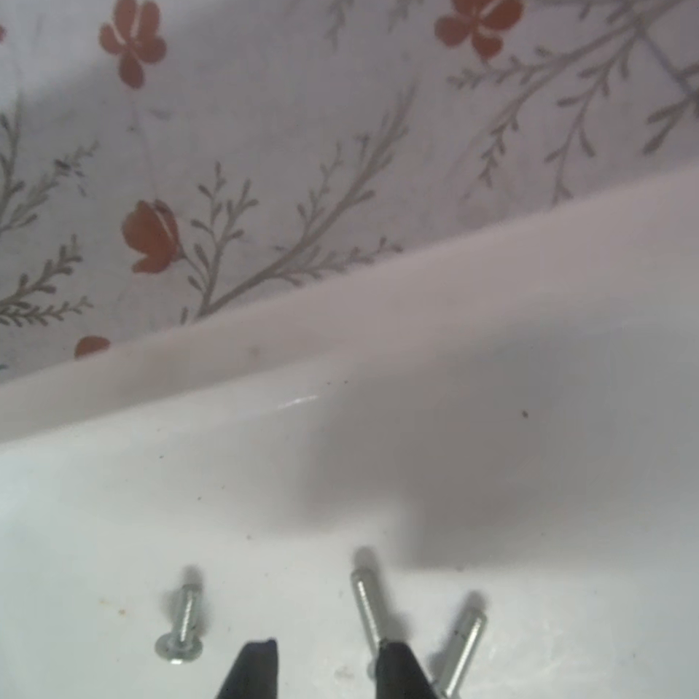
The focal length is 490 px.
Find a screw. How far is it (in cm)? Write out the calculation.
Location: (177, 647)
Edges: (178, 593), (178, 663)
Apparent span = 663 - 593 = 70 px
Actual span ≈ 1.9 cm
Distance from the camera = focal length * actual span / apparent span = 490 * 1.9 / 70 = 13.3 cm
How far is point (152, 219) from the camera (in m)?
0.117
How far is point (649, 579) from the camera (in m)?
0.101
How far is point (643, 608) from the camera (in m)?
0.103
